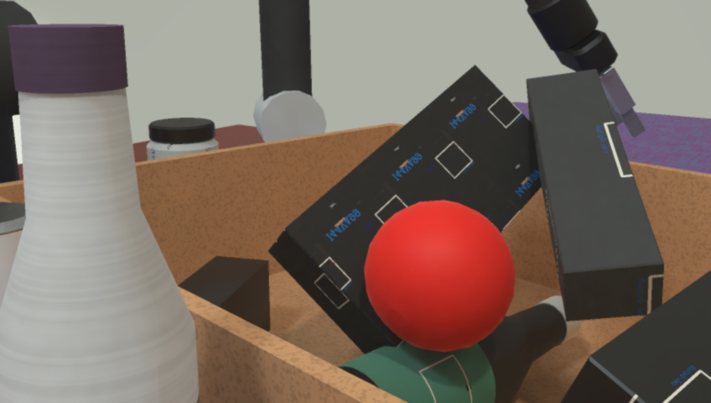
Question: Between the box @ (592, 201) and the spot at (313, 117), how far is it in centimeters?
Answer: About 44.1 cm, straight-line.

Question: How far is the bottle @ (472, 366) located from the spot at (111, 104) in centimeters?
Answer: Close to 25.6 cm.

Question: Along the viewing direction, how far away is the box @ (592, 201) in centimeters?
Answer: Looks like 39.8 cm.

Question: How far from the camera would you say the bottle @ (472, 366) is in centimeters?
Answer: The bottle @ (472, 366) sits about 39.6 cm away.

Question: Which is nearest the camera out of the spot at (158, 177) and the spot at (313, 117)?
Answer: Looks like the spot at (158, 177).

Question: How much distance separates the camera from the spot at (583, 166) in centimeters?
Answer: Maybe 42.2 cm.

